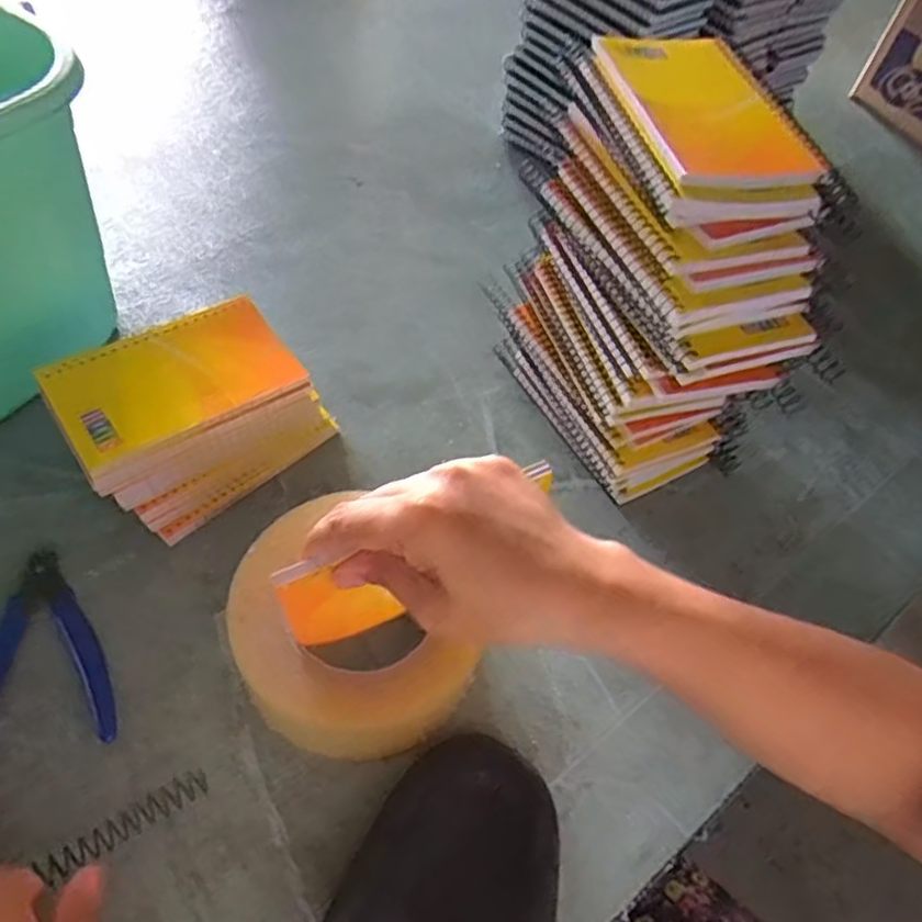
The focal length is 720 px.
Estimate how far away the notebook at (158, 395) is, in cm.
41.9
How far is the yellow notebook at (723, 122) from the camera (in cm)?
36.1
